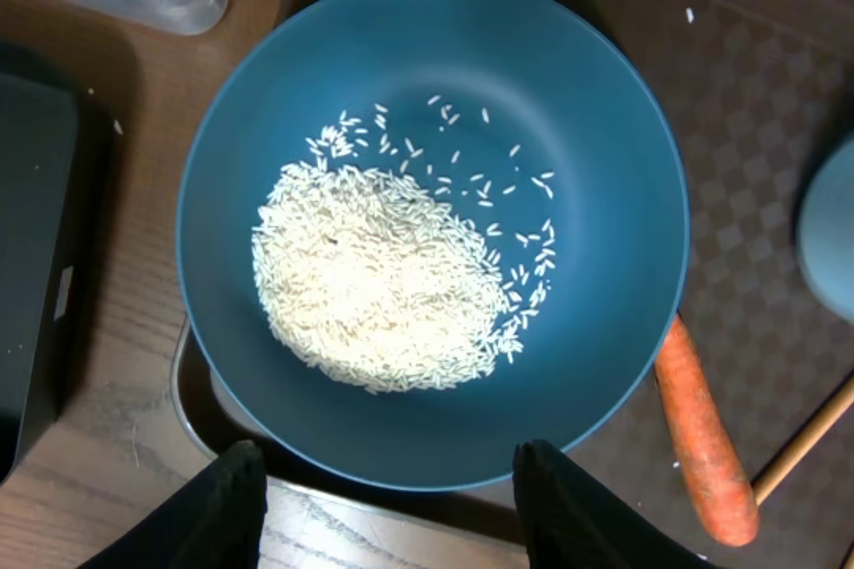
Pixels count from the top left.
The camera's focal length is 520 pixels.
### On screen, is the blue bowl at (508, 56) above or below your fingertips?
Above.

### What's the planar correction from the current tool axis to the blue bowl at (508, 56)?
Right: 5.0 cm, up: 6.4 cm.

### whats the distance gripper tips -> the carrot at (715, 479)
22.9 cm.

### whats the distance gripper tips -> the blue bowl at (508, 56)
18.5 cm.

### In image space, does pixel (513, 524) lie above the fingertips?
No.

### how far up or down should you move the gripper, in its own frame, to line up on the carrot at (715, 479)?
Down: 12.2 cm.

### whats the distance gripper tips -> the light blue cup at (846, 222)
24.0 cm.

